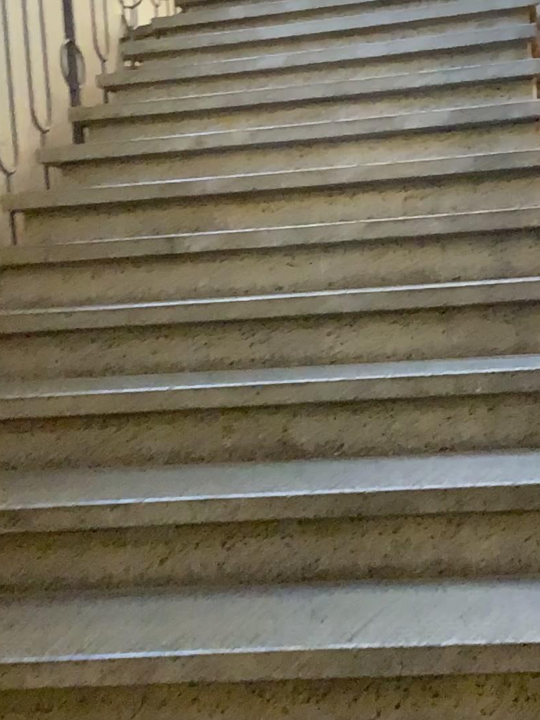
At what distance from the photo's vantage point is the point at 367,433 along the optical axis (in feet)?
7.03

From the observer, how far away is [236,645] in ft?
5.22

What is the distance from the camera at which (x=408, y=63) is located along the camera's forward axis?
12.0 ft

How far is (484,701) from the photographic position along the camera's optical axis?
156 centimetres

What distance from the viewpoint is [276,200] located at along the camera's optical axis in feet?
9.72

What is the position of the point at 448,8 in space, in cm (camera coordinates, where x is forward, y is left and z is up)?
(410, -69, 135)

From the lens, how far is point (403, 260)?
262 cm

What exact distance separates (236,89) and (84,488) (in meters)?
2.09

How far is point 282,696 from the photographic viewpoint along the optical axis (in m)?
1.59

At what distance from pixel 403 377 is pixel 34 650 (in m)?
0.91

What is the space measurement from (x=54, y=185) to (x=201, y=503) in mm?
1747

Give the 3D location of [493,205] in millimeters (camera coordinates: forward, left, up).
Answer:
(2732, -574, 395)

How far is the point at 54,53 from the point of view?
11.9 ft

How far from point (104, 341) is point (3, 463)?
46cm

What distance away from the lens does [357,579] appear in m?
1.87

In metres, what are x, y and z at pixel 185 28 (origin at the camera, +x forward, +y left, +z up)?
(4.49, 0.35, 1.38)

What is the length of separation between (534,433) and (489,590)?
451 millimetres
